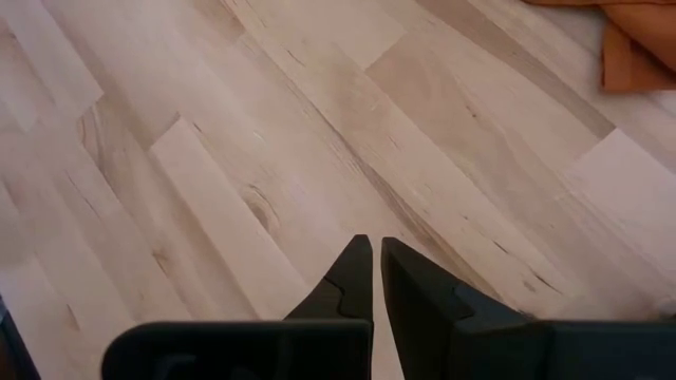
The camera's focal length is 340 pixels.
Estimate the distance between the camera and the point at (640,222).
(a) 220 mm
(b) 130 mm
a

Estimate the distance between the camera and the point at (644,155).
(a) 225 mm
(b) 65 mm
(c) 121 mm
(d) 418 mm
a

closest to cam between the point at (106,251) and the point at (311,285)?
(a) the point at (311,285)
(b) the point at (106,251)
a

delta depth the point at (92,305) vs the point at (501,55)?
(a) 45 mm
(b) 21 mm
a

